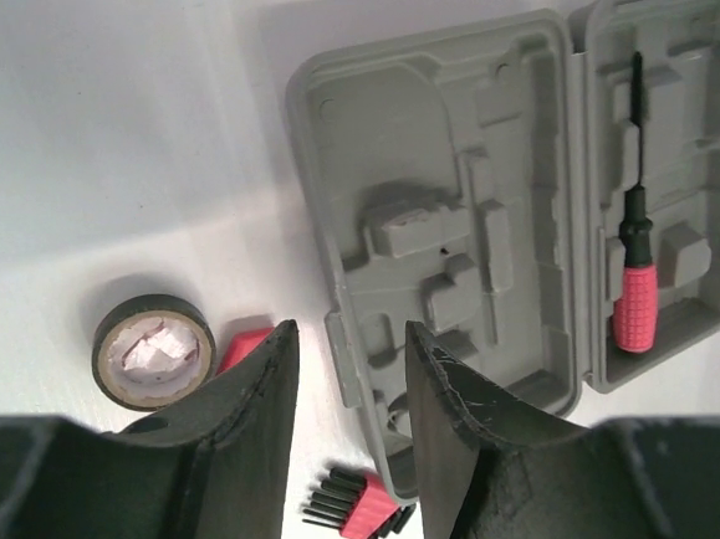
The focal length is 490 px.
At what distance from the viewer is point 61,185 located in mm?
157

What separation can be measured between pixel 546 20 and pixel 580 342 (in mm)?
158

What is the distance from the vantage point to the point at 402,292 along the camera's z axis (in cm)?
21.2

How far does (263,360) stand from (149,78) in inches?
4.27

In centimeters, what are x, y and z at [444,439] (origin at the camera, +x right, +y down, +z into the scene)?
(1.4, 2.8, 7.8)

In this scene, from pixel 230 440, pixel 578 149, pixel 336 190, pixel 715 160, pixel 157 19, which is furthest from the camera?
pixel 715 160

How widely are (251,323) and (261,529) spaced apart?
11.7 centimetres

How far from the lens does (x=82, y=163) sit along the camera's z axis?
0.157 meters

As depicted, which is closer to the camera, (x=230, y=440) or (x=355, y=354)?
(x=230, y=440)

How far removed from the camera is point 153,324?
0.175 meters

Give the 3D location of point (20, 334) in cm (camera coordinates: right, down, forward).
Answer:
(-11.6, 2.2, 16.3)

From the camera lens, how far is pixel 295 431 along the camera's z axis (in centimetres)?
22.0

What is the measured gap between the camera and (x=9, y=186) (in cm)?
15.1

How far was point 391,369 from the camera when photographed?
0.219m

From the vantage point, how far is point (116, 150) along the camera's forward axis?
0.527 feet

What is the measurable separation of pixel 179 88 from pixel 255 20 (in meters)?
0.036

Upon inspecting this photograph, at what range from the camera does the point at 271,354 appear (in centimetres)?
11.3

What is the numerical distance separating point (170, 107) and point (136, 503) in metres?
0.148

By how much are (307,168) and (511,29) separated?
9.8 cm

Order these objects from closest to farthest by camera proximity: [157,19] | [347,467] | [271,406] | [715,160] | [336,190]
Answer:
[271,406], [157,19], [336,190], [347,467], [715,160]

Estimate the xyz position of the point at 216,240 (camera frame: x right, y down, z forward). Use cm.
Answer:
(-5.4, -1.1, 18.2)

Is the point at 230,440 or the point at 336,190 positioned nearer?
the point at 230,440

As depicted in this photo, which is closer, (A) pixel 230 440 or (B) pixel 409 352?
(A) pixel 230 440
